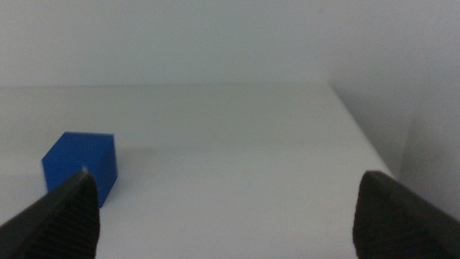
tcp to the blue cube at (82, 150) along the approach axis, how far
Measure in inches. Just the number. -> 10.2
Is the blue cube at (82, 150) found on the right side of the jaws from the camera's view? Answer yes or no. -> no
